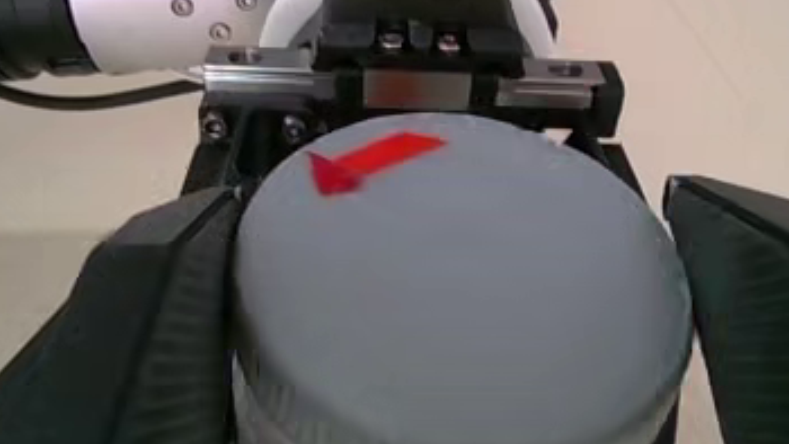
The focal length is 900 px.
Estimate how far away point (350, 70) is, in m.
0.15
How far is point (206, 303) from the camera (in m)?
0.08
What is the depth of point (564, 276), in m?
0.09
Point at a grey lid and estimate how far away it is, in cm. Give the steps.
Position in the image: (465, 325)
Endpoints: (242, 313), (688, 313)
Apparent size = 688 − 242 = 446 px
Real size ≈ 4.5 cm
Distance from the camera = focal length × real size ÷ apparent size = 900 × 4.5 ÷ 446 = 9.1 cm
